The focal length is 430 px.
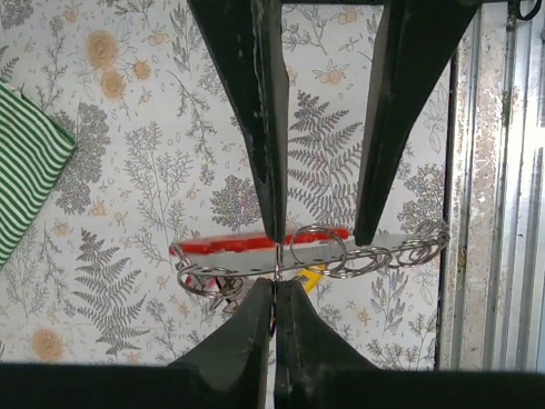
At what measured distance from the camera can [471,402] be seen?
3.0 cm

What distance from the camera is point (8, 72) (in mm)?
526

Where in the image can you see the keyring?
(344,256)

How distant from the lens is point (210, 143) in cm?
46.9

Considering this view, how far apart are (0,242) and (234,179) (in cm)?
31.3

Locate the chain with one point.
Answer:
[392,258]

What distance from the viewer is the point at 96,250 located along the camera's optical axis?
0.514 m

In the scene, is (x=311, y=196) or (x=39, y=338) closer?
(x=311, y=196)

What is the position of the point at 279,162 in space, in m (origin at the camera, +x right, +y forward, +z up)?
(0.002, 0.122, 0.012)

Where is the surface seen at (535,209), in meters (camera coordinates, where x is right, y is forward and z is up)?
(0.245, 0.395, -0.004)

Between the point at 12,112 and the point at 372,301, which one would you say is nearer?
the point at 372,301

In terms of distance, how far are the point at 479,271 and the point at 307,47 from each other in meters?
0.278

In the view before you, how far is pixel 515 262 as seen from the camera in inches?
15.79

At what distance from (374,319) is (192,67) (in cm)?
32.6

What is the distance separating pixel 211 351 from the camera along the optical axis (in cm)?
8.1

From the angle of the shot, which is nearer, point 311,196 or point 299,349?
point 299,349

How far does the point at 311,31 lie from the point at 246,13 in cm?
36.6

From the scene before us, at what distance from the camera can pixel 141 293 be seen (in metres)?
0.504

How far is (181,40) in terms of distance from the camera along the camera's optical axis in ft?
1.539
